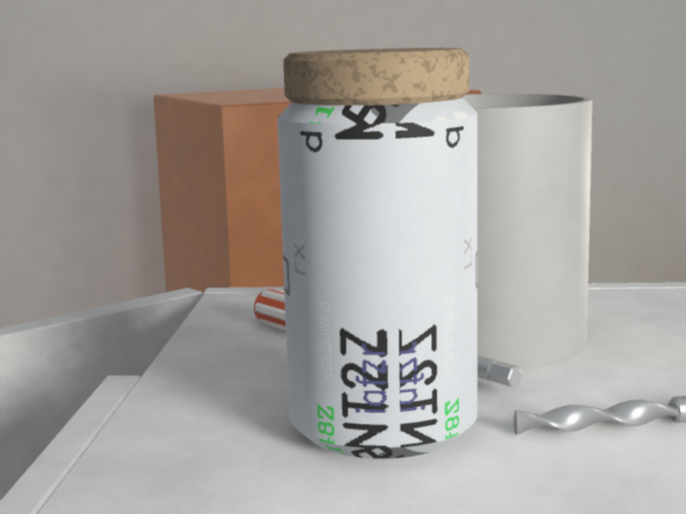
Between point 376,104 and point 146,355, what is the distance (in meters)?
0.269

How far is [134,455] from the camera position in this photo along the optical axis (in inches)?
13.38

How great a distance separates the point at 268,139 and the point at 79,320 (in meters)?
1.665

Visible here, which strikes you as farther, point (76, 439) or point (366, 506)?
point (76, 439)

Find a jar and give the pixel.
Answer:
(380, 248)

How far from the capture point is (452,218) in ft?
1.041

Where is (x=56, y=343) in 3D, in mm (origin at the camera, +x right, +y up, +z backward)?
(-136, -41, -498)

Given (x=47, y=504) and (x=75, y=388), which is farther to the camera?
(x=75, y=388)

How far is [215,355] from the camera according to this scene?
1.452 ft

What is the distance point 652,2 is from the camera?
3.329 meters

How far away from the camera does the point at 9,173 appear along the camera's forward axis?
2976 millimetres

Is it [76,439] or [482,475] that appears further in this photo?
[76,439]

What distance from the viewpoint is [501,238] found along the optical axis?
0.402 meters

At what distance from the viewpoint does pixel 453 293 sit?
1.058 ft

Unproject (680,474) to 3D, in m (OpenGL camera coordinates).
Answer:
(0.101, -0.065, -0.314)

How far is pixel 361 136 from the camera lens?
0.304 meters

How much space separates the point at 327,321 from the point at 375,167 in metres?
0.050

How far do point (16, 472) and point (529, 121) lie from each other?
0.946ft
